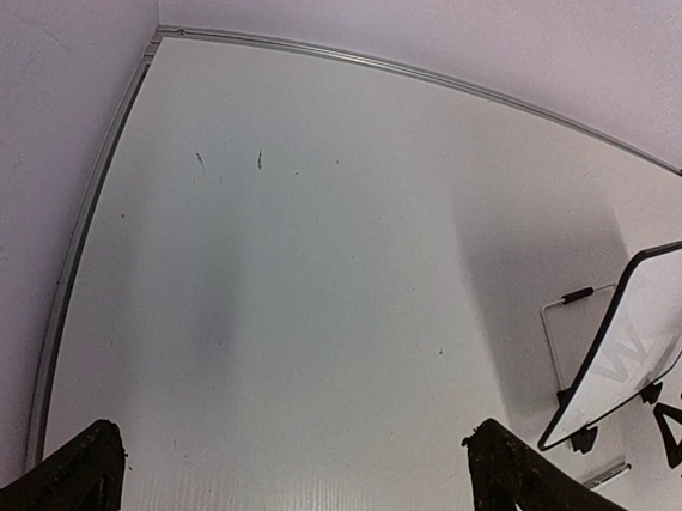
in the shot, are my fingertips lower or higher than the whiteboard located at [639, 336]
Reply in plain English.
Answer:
In the shot, the fingertips appear lower than the whiteboard located at [639, 336].
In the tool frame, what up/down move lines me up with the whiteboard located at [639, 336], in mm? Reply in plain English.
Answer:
The up/down move of the end effector in its own frame that lines it up with the whiteboard located at [639, 336] is 105 mm down.
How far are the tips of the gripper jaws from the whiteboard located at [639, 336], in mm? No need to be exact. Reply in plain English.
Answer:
Measured from the fingertips, the whiteboard located at [639, 336] is 348 mm away.
